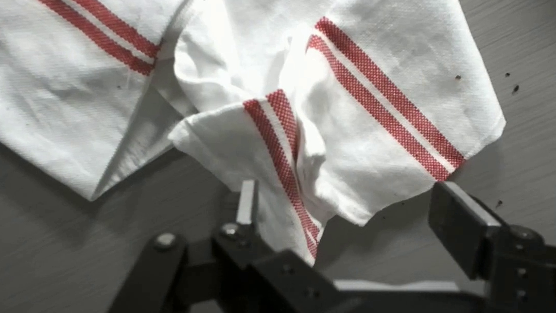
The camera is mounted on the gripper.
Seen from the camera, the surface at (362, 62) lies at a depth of 223 mm.
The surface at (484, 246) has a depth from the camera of 129 mm.
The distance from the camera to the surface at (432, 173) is 231 mm.
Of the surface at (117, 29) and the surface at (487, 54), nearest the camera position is the surface at (117, 29).
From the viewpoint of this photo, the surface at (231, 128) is 187 mm away.
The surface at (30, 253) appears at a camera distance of 335 mm.
